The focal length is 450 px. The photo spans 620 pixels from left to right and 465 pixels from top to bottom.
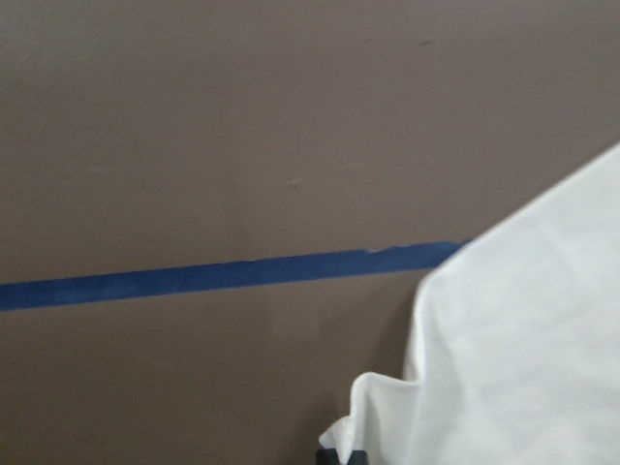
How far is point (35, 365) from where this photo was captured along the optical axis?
0.546 ft

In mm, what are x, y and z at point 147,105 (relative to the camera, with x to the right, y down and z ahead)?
(-59, -47, 164)

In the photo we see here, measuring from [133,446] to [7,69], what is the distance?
146mm

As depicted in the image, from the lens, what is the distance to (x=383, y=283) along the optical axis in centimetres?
17.2

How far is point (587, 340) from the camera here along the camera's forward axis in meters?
0.176

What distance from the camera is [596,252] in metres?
0.175

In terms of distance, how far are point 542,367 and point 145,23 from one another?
198mm

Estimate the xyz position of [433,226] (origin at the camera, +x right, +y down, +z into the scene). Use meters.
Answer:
(0.047, -0.003, 0.172)

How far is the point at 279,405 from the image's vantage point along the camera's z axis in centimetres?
17.2

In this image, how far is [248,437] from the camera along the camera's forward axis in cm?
17.1

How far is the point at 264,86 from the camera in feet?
0.545

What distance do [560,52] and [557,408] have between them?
13.7 cm

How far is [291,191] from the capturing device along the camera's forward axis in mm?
169

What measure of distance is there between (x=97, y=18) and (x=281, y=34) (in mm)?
66

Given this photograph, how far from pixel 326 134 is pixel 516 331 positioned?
0.105 m

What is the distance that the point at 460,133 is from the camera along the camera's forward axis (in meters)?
0.171

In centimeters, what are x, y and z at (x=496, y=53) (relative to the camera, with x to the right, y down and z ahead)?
(7.0, -6.8, 17.0)

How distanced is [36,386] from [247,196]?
106mm
